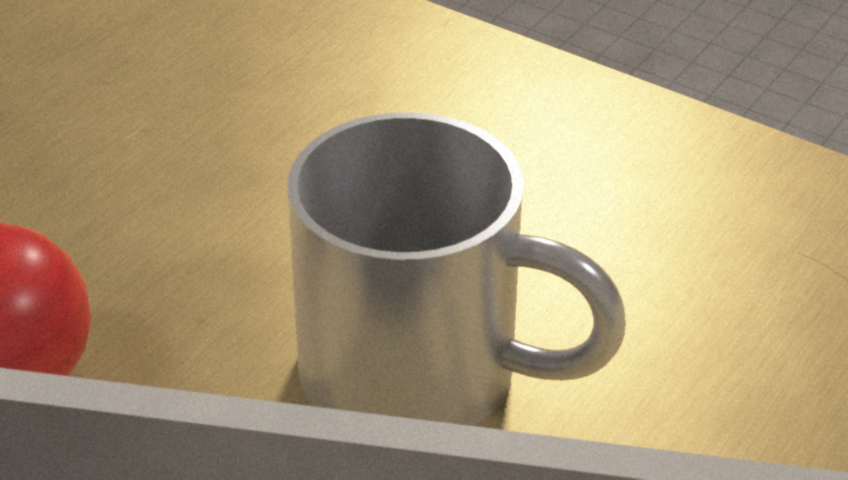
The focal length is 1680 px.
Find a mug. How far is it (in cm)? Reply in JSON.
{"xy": [431, 301], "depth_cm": 48.9}
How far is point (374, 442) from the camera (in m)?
0.427
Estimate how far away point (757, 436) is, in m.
0.531
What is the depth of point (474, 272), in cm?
48.9
